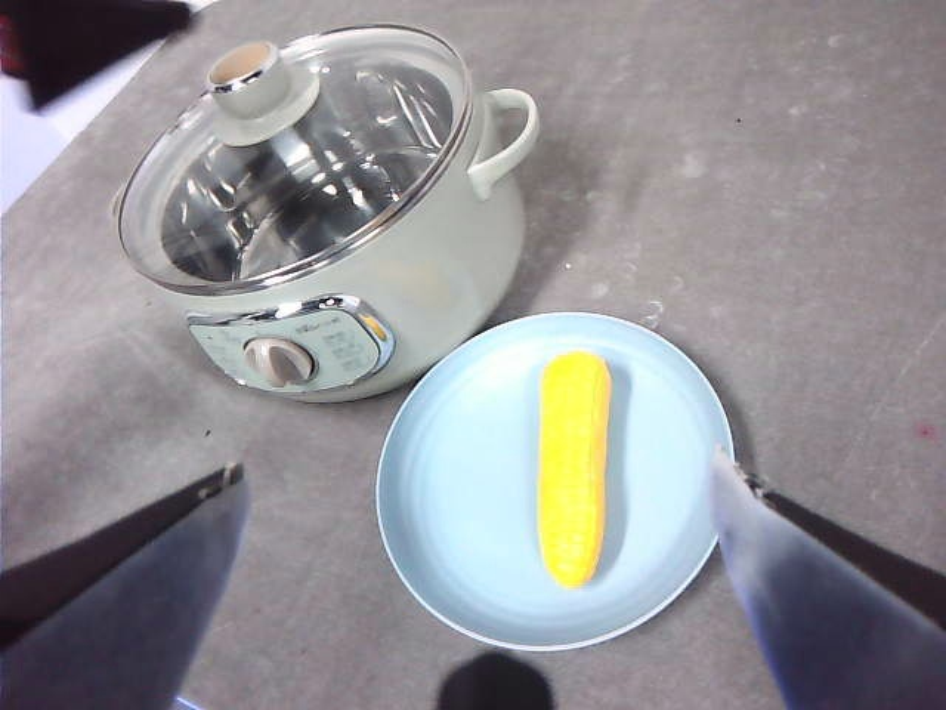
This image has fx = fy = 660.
Operator: If the aim is to nudge the yellow corn so it ends up further from the lid, should the gripper contact the yellow corn on its left or right side from the camera's perspective?
Robot: left
Operator: Which edge of the photo, right or left, is the lid farther from?
Robot: right
Operator: Reading the picture as a north-up map, is the lid further south than the yellow corn?
Robot: no
